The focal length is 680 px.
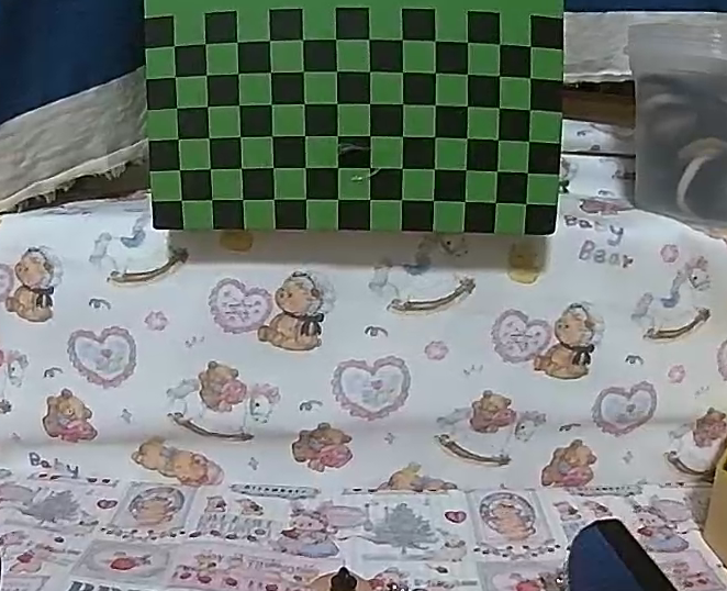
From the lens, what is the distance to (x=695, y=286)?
31.7cm

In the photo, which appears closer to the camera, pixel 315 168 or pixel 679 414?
pixel 315 168

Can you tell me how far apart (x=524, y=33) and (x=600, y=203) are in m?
0.12

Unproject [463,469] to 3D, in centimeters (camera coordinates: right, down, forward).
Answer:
(5.4, 9.0, 34.1)

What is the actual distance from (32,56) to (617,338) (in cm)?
32.0

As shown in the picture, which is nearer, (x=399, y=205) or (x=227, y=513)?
(x=399, y=205)

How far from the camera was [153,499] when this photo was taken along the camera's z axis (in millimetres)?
320

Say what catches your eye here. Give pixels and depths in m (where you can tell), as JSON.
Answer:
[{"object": "green checkered box", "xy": [355, 81], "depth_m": 0.262}, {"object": "clear tub", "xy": [701, 125]}]

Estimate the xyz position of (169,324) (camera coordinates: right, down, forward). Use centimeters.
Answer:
(-9.2, 1.4, 31.0)

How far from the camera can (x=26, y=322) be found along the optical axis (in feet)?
1.02

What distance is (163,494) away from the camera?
0.32 meters

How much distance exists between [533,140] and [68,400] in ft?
0.84

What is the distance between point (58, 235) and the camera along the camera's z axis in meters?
0.30

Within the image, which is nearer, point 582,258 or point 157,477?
point 582,258

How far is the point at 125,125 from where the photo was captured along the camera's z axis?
337mm

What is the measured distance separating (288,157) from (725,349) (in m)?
0.25

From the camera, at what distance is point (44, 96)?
0.30 meters

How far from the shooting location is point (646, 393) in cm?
32.6
